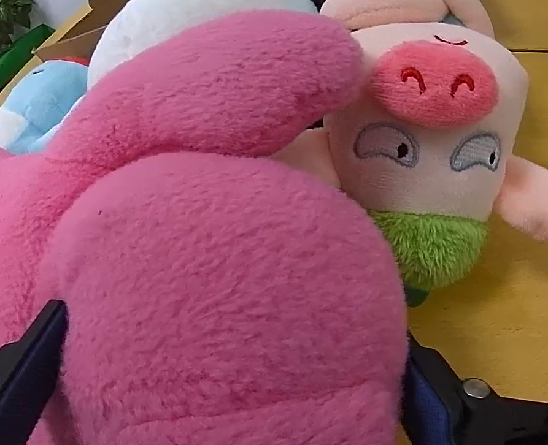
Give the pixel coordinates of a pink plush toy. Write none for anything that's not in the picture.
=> <194, 269>
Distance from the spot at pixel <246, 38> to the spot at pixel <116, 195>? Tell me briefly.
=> 58 millimeters or so.
